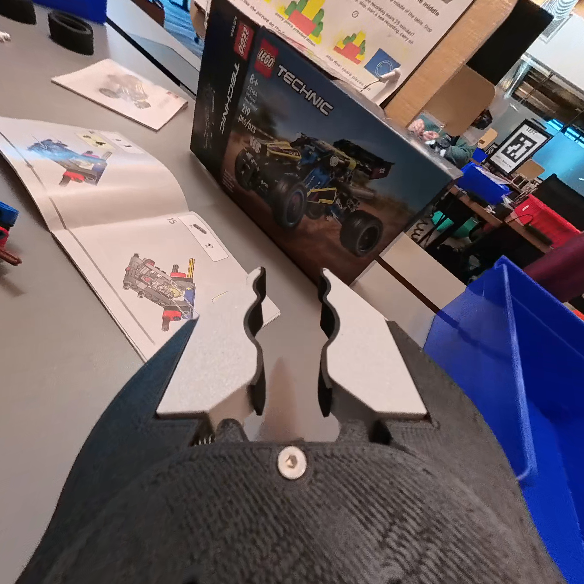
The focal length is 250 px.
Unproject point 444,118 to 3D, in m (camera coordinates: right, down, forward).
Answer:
(0.785, -0.891, 1.258)

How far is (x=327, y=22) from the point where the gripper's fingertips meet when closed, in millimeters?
318

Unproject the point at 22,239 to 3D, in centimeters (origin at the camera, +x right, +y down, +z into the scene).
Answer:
(-16.8, -3.2, 15.3)

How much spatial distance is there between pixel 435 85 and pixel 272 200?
0.686 feet

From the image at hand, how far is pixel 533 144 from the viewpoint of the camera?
174.3cm

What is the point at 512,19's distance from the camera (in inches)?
36.65

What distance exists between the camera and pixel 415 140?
0.181 m

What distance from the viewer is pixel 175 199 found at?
0.716ft

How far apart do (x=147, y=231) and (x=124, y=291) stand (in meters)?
0.059

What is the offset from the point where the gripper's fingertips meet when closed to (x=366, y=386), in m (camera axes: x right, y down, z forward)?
(0.021, 0.041, -0.084)

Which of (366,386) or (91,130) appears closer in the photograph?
(366,386)

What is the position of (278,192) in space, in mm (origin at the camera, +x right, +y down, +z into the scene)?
(-13, -96, 238)

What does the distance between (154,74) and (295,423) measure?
539 mm

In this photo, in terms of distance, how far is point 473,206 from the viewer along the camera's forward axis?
1.232 meters

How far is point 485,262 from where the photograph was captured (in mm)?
1559

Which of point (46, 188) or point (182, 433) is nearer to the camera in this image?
point (182, 433)

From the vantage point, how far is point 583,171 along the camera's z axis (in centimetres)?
422.0

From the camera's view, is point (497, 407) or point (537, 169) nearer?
point (497, 407)

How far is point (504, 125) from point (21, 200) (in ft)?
18.567

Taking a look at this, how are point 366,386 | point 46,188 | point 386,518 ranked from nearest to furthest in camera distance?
point 386,518 → point 366,386 → point 46,188

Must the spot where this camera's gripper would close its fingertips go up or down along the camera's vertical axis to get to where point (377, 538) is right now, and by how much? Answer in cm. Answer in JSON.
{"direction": "down", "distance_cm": 5.5}

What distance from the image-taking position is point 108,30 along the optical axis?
1.357 feet

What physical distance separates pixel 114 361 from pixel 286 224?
0.180 metres

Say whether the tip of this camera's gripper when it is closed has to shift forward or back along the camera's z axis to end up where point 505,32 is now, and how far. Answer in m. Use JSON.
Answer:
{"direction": "forward", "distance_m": 0.812}

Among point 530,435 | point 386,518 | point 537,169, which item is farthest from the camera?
point 537,169

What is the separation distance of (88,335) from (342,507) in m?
0.157

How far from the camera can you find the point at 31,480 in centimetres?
9.9
